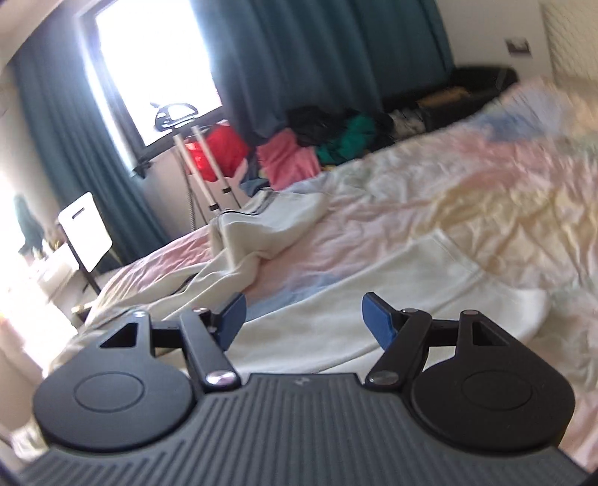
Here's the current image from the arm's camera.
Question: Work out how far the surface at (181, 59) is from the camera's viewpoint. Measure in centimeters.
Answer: Around 142.7cm.

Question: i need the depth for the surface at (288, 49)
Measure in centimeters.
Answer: It's 138.3cm away.

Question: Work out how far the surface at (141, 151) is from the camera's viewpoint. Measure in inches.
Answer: Somewhere near 65.4in.

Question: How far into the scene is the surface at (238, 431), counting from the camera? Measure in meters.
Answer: It's about 0.040m away.

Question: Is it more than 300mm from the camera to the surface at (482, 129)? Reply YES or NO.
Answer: YES.

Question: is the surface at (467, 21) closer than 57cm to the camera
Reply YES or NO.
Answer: NO.

